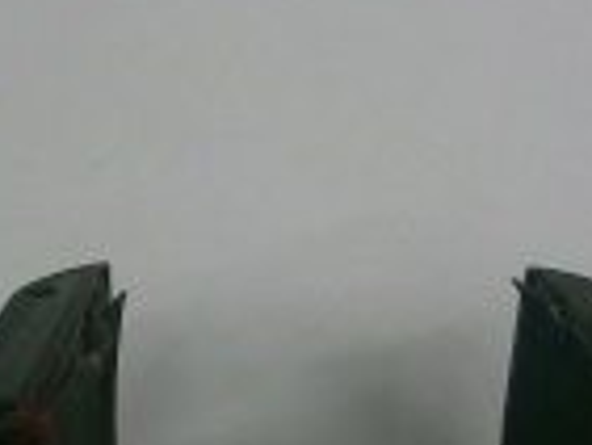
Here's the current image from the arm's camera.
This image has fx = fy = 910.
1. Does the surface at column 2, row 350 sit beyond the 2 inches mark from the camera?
yes
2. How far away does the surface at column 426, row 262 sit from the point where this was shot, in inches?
approximately 5.4 inches
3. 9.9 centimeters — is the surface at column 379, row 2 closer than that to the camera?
no
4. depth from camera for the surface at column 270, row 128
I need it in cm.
approximately 15.2 centimeters
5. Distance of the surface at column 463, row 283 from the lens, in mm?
approximately 135 millimeters
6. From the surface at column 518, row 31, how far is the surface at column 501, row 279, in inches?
approximately 2.2 inches
